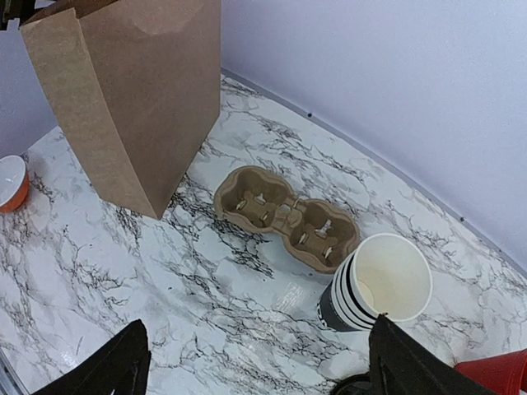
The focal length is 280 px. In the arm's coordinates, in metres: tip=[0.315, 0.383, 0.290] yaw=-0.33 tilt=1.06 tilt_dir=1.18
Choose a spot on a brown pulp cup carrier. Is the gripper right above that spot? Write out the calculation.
Brown pulp cup carrier: at (255, 199)
Going straight down, the gripper lands at: (236, 359)
Error right in the picture ~ 0.025 m
Error up in the picture ~ 0.241 m
Picture right, in the arm's axes = (cos(yaw), sin(yaw)) = (cos(-0.33), sin(-0.33)) = (0.946, -0.324)
Picture up, in the arm's axes = (-sin(yaw), cos(yaw)) = (0.324, 0.946)
Move = error right * picture right + error up * picture up = 0.025 * (0.946, -0.324) + 0.241 * (0.324, 0.946) = (0.102, 0.220) m
Target = tip + move = (0.315, 0.383) + (0.102, 0.220) = (0.417, 0.603) m
Length of the move = sqrt(0.102**2 + 0.220**2) = 0.242 m
Lined up (within 0.02 m)? 0.242 >= 0.02, so no
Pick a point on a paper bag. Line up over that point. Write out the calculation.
Paper bag: at (128, 72)
Going straight down, the gripper lands at: (236, 359)
Error right in the picture ~ -0.121 m
Error up in the picture ~ 0.227 m
Picture right, in the arm's axes = (cos(yaw), sin(yaw)) = (cos(-0.33), sin(-0.33)) = (0.946, -0.324)
Picture up, in the arm's axes = (-sin(yaw), cos(yaw)) = (0.324, 0.946)
Move = error right * picture right + error up * picture up = -0.121 * (0.946, -0.324) + 0.227 * (0.324, 0.946) = (-0.041, 0.254) m
Target = tip + move = (0.315, 0.383) + (-0.041, 0.254) = (0.274, 0.637) m
Length of the move = sqrt((-0.041)**2 + 0.254**2) = 0.257 m
Lined up before moving (within 0.02 m)? 0.257 >= 0.02, so no
